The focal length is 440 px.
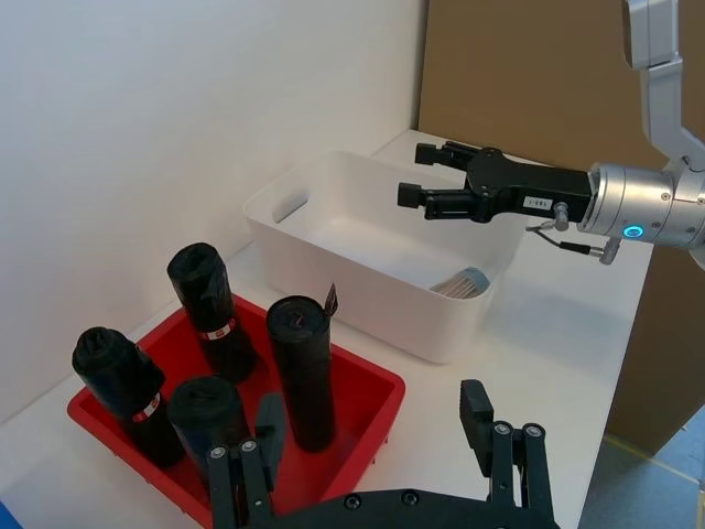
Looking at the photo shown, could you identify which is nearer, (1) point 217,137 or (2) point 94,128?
(2) point 94,128

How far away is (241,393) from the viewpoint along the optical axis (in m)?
0.443

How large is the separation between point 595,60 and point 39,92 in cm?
75.4

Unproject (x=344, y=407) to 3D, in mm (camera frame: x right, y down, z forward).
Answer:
(-10, 144, 421)

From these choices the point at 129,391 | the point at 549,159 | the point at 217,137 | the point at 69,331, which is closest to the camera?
the point at 129,391

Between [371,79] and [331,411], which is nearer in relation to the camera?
[331,411]

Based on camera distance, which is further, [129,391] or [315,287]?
[315,287]

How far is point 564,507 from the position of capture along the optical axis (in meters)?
0.359

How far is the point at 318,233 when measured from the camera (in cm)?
65.0

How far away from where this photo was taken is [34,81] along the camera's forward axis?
34.4 centimetres

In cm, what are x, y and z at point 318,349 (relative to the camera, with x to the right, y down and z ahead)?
(-2.5, 6.5, 30.8)

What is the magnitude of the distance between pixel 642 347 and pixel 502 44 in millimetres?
691

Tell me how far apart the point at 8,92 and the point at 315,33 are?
0.388 metres

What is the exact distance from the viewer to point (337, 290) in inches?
18.72

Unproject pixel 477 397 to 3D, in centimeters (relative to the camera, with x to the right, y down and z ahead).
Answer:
(4.9, 5.5, 17.1)

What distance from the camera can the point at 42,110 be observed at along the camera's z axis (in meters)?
0.356

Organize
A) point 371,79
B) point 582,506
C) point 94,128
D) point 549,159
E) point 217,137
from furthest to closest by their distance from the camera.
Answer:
point 549,159
point 371,79
point 217,137
point 94,128
point 582,506

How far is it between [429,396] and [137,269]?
0.351 m

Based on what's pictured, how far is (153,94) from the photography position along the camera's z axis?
43.3 cm

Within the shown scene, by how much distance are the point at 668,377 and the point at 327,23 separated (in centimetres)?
97.6

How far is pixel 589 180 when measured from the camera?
1.121 feet

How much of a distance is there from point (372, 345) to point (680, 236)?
0.996 ft

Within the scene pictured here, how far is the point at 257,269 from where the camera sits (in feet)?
1.960
